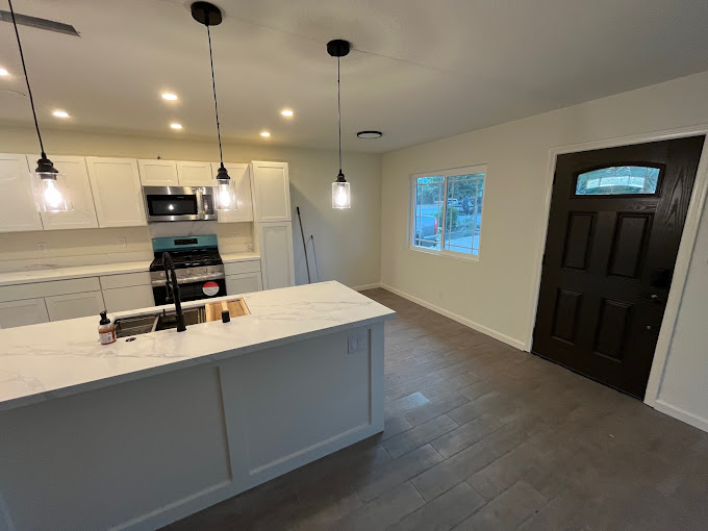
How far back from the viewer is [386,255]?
5316 mm

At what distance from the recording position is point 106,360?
1.31m

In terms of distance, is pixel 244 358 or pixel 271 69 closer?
pixel 244 358

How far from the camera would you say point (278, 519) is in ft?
4.95

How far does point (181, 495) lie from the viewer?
4.96ft

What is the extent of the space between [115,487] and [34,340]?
34.0 inches

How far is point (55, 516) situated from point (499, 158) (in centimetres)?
422

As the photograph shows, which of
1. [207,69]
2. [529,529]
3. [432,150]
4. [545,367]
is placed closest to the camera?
[529,529]

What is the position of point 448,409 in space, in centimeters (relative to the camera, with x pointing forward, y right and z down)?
(228, 75, 115)

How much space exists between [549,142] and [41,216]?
17.3 ft

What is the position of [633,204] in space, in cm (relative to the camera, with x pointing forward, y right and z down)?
(226, 221, -48)

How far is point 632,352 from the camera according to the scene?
2.37 meters

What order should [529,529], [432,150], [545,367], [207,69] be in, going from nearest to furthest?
[529,529] < [207,69] < [545,367] < [432,150]

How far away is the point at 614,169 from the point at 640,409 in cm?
194

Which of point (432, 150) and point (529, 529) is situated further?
point (432, 150)

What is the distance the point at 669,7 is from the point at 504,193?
1.98 metres

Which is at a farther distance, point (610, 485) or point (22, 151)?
point (22, 151)

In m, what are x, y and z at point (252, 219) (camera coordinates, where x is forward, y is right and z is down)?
(3.92, -1.39, -0.63)

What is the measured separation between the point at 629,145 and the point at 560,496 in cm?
253

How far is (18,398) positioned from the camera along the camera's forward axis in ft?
3.45

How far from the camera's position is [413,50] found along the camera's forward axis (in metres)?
1.62

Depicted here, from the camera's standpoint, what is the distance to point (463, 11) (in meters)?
1.28

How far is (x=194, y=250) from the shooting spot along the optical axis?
3896mm
